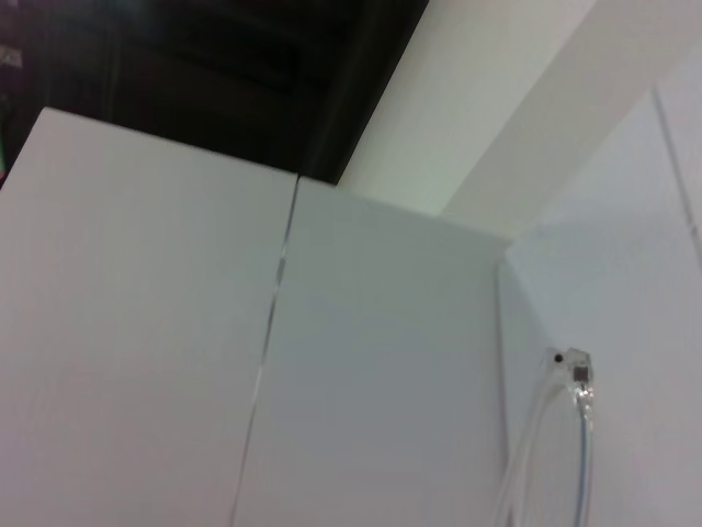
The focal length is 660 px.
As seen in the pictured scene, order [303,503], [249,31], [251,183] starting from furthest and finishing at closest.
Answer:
[249,31], [251,183], [303,503]

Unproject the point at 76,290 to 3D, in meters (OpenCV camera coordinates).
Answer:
(-0.348, 0.032, 0.825)

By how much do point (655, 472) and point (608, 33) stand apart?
0.570 meters

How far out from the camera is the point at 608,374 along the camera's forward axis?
2.372ft

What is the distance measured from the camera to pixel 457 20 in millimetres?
1464

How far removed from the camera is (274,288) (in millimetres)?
903

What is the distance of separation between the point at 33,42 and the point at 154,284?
2299mm

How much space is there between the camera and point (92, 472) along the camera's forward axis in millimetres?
737

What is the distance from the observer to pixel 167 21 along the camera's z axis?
101.64 inches

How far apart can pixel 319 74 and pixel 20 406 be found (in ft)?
7.156

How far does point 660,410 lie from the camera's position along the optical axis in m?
0.636

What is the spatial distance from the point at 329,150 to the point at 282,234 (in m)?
1.713

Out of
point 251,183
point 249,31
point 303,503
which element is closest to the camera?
point 303,503

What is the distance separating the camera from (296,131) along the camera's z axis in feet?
9.745

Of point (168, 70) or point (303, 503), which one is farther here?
point (168, 70)

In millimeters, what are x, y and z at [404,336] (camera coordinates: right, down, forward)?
(63, 100, 923)

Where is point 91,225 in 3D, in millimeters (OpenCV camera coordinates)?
(-347, -51, 870)

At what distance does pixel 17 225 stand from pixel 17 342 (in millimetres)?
155

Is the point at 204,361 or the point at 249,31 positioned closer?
the point at 204,361

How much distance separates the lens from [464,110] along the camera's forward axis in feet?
4.278

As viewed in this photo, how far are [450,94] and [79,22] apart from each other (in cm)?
185.1

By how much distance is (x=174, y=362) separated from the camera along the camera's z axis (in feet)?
2.682

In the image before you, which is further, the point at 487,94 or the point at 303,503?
the point at 487,94
